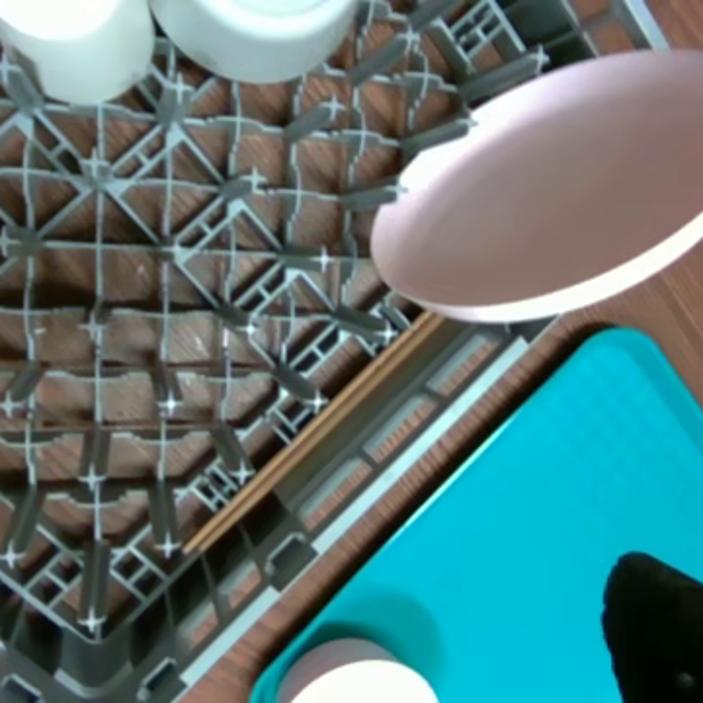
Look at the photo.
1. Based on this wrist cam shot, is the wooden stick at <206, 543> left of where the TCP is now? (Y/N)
Y
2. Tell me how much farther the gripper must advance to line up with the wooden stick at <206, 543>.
233 millimetres
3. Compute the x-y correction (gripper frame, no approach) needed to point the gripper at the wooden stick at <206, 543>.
62 millimetres to the left, then 209 millimetres down
